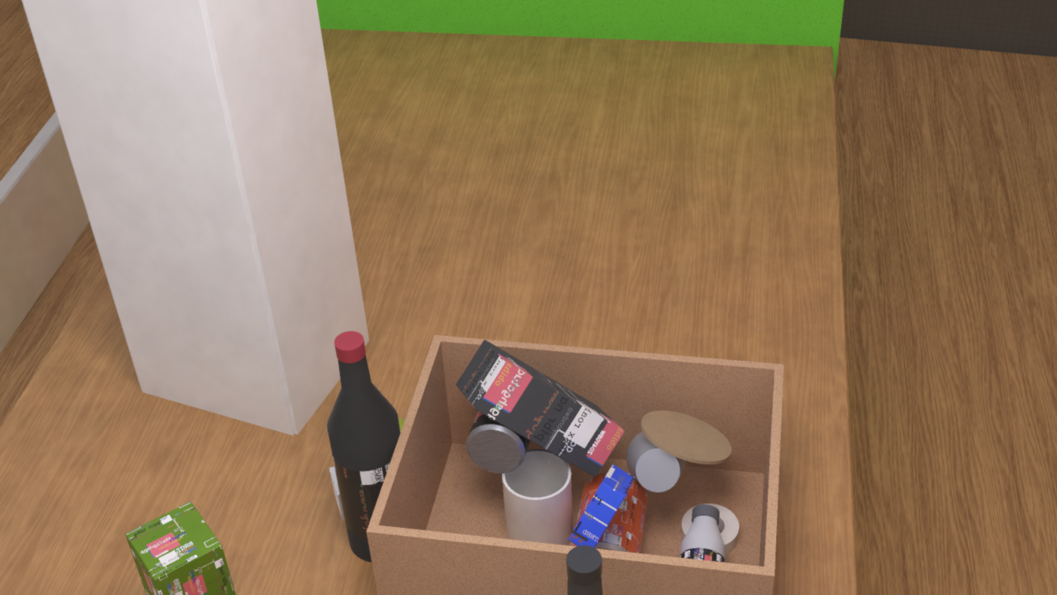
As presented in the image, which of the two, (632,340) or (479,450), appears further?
(632,340)

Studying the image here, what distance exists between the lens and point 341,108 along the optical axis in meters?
2.298

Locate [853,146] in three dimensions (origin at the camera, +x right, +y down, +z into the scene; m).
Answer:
(0.790, -0.366, 3.286)

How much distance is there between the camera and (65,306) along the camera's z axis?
9.636ft

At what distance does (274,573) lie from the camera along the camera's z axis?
152.4cm

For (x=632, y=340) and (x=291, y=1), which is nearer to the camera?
(x=291, y=1)

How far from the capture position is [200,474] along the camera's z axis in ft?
5.406

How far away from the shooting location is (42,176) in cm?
294.5

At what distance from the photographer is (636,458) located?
57.48 inches

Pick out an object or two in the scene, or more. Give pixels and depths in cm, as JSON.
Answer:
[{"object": "box", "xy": [602, 507], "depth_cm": 136.1}, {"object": "mug", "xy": [539, 512], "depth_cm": 147.1}]

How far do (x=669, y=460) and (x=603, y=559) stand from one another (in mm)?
176

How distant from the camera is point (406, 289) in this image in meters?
1.909

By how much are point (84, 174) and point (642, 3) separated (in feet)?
3.832

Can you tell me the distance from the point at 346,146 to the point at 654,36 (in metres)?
0.611

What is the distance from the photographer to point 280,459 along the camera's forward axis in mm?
1662

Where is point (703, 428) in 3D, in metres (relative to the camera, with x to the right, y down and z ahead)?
(0.195, 0.146, 1.507)

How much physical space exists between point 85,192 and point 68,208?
5.245 ft

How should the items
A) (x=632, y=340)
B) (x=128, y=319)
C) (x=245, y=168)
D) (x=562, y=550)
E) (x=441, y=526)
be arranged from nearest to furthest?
(x=562, y=550), (x=245, y=168), (x=441, y=526), (x=128, y=319), (x=632, y=340)
